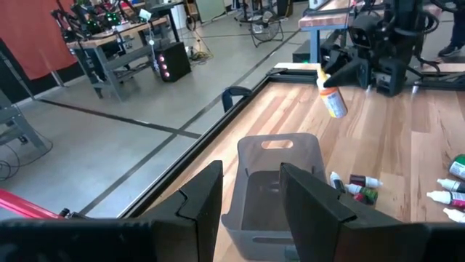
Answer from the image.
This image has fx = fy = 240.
What's the planar correction from the current tool axis to the bin at pixel (263, 198)? Answer in centimeters. Roughly is fine. Return JSON. Use signs: + is right and down.
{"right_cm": 4, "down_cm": 19}

Tell me whether the orange squeeze bottle at pixel (333, 101) is left or right of the end effector. Return JSON.
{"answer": "right"}

how far ahead of the gripper tips is the orange squeeze bottle at pixel (333, 101) along its axis
Answer in centimeters. Roughly is fine. Return JSON.
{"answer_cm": 33}

Tell me how far into the scene the bin at pixel (263, 198) sits, measured from the camera. Answer in centimeters. Roughly is fine. Return JSON.
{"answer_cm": 41}

